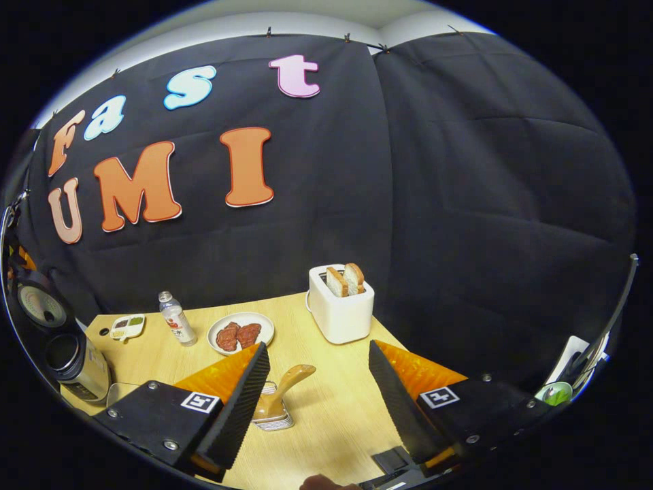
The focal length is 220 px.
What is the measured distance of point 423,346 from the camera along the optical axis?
0.741 meters

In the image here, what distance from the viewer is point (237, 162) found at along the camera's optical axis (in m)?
0.609

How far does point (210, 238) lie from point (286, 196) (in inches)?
11.94

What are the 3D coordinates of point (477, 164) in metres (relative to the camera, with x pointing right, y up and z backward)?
(0.427, 0.256, -0.460)

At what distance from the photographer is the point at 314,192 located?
2.404ft

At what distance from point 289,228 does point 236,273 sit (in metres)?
0.268

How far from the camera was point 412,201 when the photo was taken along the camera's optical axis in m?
0.724

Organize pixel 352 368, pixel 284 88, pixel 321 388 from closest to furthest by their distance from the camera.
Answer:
pixel 321 388 < pixel 352 368 < pixel 284 88

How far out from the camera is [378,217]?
853 mm

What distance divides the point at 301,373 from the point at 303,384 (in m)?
0.201

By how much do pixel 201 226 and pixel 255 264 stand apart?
0.243m

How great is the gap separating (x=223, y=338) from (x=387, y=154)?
92.4 centimetres

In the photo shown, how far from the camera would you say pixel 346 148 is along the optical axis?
0.715 m

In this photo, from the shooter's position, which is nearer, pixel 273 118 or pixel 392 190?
pixel 273 118

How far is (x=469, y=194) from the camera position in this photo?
516 mm

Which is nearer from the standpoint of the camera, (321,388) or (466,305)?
(321,388)

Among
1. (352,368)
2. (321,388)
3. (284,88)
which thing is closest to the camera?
(321,388)

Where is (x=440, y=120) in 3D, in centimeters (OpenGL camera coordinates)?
(36.8, 44.8, -51.0)

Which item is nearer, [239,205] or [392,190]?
[239,205]

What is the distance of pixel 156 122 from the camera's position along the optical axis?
0.435 metres

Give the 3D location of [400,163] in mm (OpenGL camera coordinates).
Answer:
(281, 343, -726)

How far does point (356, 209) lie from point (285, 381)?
0.697 metres

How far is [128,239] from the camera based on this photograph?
0.529 meters
